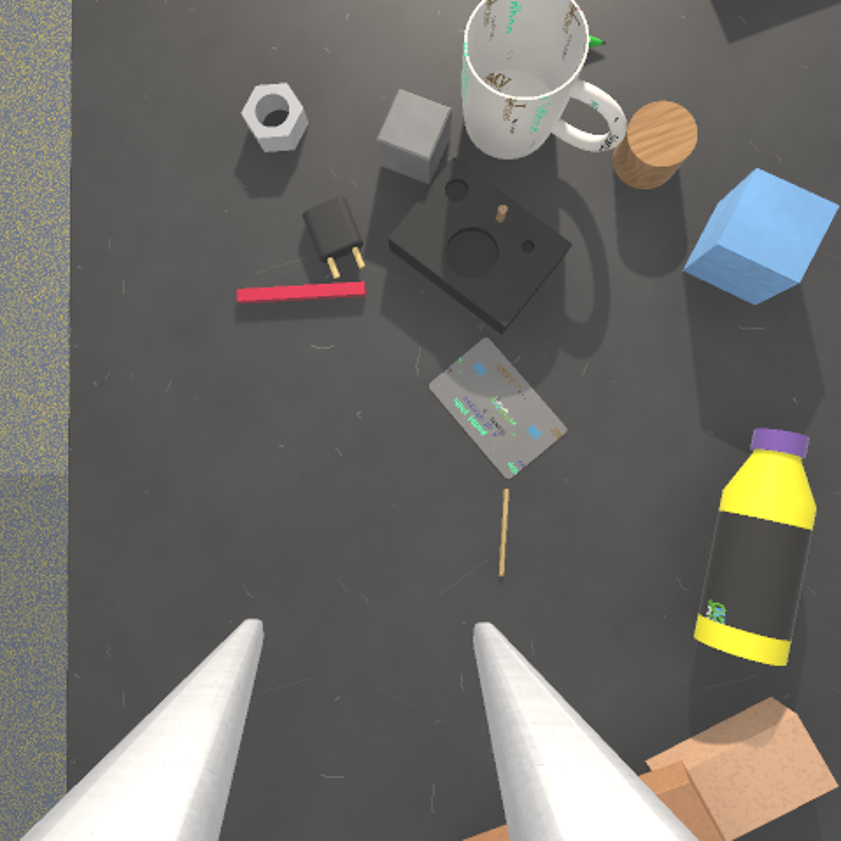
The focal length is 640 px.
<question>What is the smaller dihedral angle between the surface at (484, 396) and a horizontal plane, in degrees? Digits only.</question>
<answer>0</answer>
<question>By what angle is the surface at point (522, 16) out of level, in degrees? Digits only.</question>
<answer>89</answer>
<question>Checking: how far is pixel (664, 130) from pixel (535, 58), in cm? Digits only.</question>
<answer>10.1</answer>
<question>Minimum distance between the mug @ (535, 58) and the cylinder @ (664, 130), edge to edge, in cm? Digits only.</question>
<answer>0.8</answer>
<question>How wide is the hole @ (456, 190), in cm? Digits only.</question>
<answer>1.6</answer>
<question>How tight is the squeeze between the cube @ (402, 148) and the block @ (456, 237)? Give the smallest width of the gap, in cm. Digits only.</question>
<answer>0.7</answer>
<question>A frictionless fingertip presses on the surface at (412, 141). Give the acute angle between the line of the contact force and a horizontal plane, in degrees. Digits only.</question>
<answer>88</answer>
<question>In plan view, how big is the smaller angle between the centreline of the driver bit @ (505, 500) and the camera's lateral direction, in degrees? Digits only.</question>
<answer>86</answer>
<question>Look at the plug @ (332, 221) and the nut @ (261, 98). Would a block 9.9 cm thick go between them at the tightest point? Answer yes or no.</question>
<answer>No.</answer>
